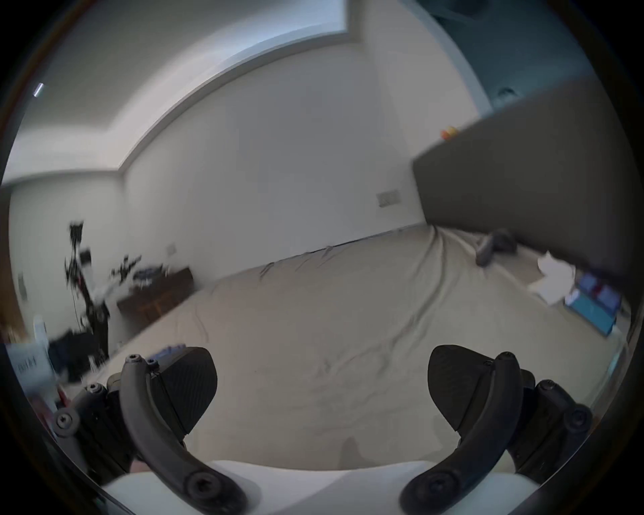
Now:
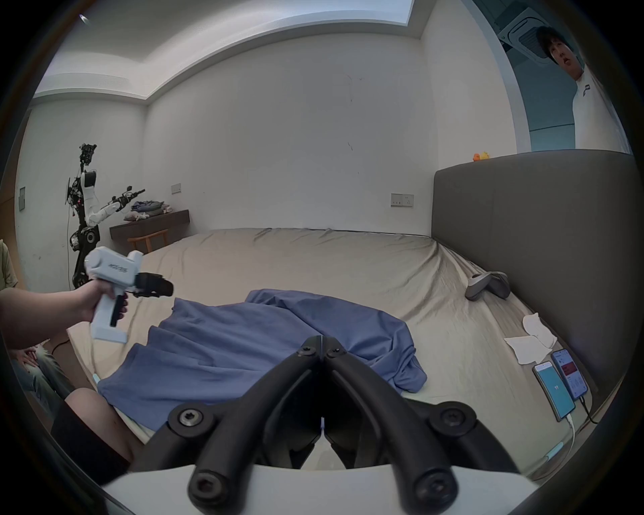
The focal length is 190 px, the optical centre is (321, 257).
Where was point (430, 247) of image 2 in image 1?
[429, 232]
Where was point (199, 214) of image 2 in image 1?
[199, 268]
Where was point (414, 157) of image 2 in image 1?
[385, 154]
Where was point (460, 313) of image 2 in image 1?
[477, 280]
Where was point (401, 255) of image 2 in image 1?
[404, 249]
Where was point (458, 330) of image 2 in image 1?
[480, 296]
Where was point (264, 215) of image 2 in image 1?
[263, 252]
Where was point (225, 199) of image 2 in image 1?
[221, 248]
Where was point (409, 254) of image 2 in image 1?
[411, 245]
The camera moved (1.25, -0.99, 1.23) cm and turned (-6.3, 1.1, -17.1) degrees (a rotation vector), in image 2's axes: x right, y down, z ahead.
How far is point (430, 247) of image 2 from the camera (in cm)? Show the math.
In image 1: (429, 232)
Lens distortion: too large to triangulate
Depth ≈ 99.7 cm
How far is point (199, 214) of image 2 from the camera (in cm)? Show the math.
In image 1: (199, 268)
Lens distortion: too large to triangulate
Depth ≈ 162.0 cm
